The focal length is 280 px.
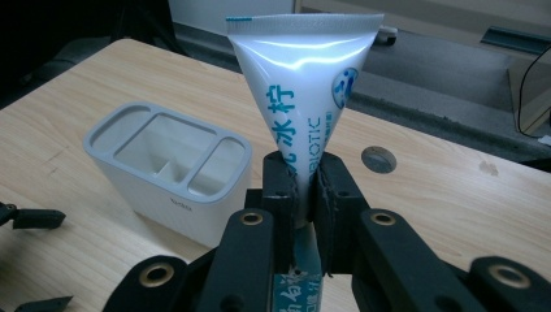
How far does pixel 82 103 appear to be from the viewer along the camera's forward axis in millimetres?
450

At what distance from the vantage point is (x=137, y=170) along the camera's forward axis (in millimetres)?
235

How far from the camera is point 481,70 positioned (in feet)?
5.27

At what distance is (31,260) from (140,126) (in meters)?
0.19

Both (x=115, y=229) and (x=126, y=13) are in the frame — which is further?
(x=126, y=13)

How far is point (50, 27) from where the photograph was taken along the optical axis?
132.7cm

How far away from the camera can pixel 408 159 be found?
40.2 centimetres

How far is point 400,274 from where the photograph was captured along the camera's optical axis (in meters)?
0.05

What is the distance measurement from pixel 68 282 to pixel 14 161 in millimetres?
204

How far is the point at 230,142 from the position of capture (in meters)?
0.26

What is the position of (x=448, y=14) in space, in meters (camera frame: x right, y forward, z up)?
(0.689, 1.109, 0.558)

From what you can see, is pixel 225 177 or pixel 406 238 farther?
pixel 225 177

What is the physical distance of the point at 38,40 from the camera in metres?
1.32

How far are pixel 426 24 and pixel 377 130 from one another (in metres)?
1.00

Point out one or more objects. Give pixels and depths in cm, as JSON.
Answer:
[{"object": "box", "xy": [169, 170], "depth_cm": 33.3}]

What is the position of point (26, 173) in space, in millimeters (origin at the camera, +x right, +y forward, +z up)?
(-321, 362, -23)

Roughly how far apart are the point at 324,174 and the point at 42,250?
35.3 cm

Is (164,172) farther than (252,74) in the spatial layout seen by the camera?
Yes
